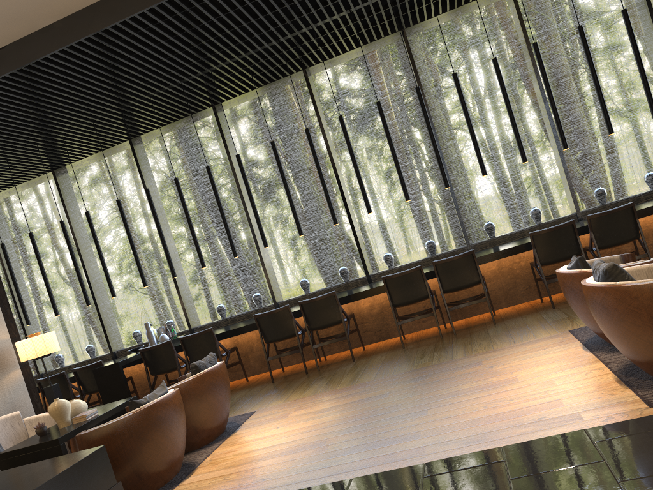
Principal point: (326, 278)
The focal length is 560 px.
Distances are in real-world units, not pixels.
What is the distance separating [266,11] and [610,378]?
520 cm

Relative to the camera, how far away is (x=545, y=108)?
24.8 feet

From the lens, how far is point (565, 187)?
7.65 m

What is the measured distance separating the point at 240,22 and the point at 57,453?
4839 millimetres

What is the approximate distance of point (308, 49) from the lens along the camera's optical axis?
25.6 ft

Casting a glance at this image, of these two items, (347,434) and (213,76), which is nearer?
(347,434)

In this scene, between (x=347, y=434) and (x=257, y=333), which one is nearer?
(x=347, y=434)

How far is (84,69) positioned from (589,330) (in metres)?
5.69

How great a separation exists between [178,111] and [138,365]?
3.80 meters

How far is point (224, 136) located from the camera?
28.2ft

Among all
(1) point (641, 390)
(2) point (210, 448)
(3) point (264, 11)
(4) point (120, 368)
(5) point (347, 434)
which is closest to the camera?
(1) point (641, 390)

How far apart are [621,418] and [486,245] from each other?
5.39 metres

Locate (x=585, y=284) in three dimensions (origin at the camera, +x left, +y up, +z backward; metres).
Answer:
(-1.47, -0.04, -3.19)

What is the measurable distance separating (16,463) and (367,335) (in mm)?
4154

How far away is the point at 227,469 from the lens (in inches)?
153

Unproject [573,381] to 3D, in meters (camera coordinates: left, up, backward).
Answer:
(-1.52, -0.64, -3.48)

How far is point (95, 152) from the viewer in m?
9.06

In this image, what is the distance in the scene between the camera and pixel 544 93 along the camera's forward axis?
24.8ft

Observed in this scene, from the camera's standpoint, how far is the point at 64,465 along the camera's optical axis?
10.1 ft

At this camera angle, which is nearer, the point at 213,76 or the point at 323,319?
the point at 323,319

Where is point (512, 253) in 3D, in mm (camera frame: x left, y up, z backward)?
(-2096, 280, -6365)

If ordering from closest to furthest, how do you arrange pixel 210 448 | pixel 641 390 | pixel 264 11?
pixel 641 390
pixel 210 448
pixel 264 11

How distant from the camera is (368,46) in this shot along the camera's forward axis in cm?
807
